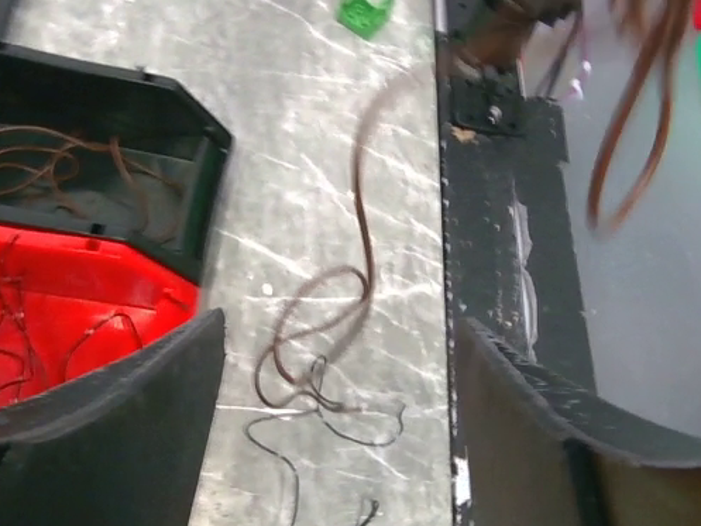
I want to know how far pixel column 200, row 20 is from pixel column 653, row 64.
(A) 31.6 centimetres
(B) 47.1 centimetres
(B)
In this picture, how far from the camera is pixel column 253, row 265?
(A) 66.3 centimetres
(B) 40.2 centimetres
(B)
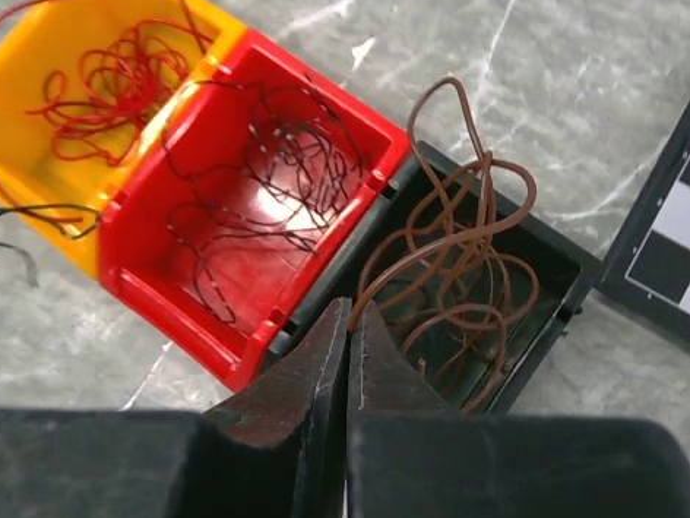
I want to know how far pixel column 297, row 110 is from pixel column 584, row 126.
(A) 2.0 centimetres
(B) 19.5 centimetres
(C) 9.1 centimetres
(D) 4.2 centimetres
(B)
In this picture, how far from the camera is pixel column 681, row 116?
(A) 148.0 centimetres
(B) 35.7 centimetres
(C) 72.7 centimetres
(B)
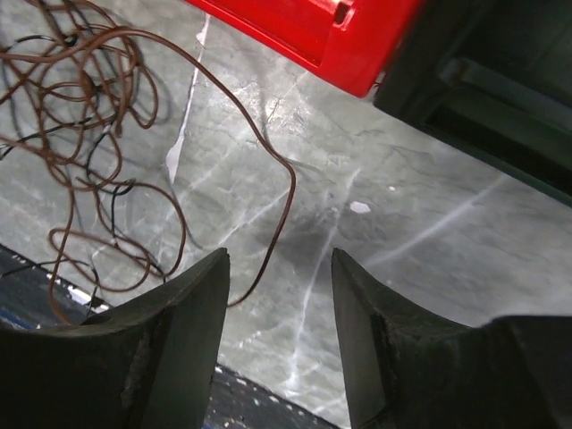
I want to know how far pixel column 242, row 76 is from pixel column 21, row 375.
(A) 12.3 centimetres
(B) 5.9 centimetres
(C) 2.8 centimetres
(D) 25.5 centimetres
(A)
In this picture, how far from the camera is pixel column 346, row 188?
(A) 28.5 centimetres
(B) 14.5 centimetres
(B)
